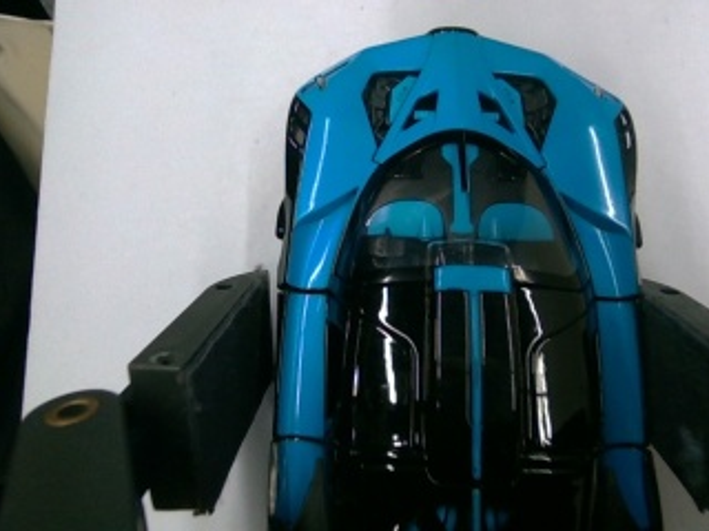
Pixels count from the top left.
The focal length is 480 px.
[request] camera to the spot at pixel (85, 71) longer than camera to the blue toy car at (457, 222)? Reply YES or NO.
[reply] YES.
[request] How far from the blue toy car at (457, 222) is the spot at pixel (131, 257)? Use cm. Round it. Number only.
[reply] 8
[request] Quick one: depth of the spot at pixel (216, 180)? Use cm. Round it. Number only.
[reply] 12
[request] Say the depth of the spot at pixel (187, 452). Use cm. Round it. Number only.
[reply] 7
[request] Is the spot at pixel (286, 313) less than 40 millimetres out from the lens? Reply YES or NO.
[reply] NO.
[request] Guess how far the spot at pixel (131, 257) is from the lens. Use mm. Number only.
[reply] 118
